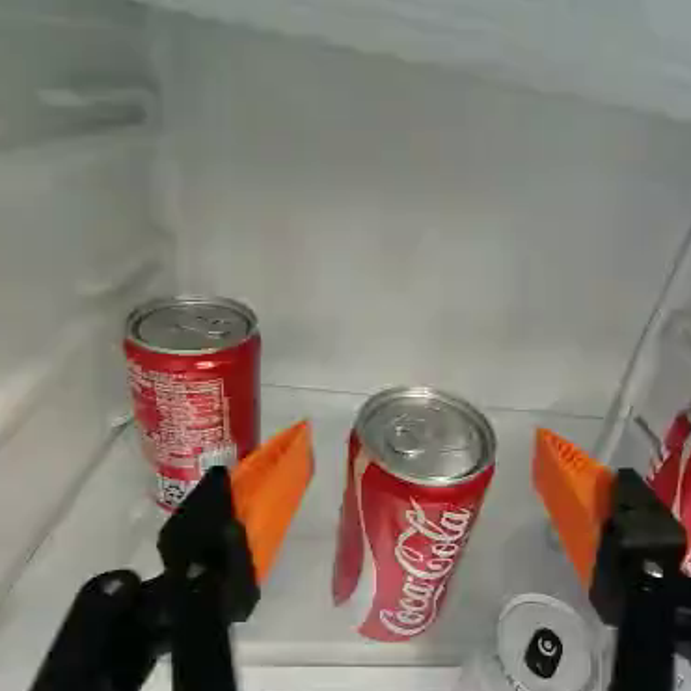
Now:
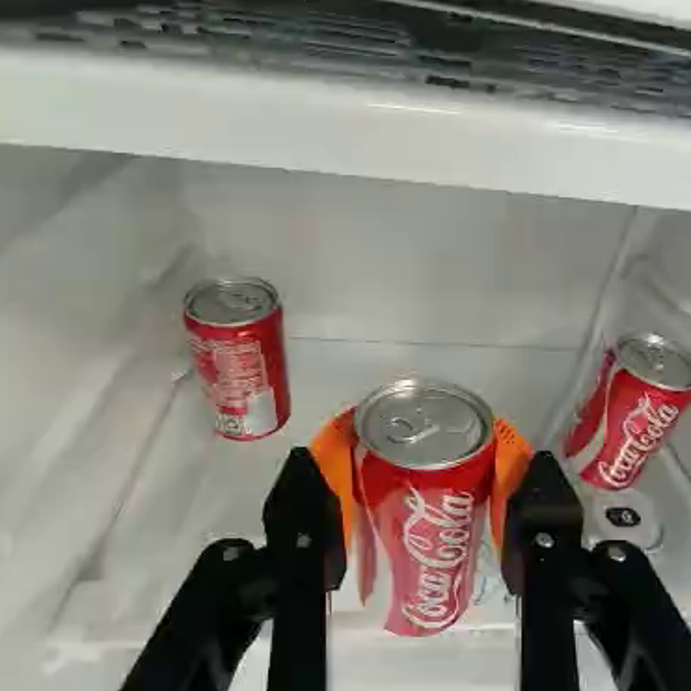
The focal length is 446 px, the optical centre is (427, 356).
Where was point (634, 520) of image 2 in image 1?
out of view
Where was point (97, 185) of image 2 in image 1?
[26, 153]
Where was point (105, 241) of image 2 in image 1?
[26, 227]
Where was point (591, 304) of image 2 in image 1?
[623, 365]
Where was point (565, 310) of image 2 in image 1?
[593, 370]
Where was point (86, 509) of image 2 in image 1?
out of view
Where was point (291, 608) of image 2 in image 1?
on the gripper
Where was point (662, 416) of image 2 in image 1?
out of view
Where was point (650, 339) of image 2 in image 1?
out of view
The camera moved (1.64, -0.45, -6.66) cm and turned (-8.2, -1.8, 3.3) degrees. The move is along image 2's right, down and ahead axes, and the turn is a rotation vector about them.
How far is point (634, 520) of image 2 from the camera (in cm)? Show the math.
Same point in image 1: out of view, so can't triangulate
Depth by eye ≈ 32.1 cm
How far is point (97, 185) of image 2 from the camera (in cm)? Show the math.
Same point in image 1: (26, 153)
Lens distortion: too large to triangulate
Depth by eye ≈ 22.7 cm
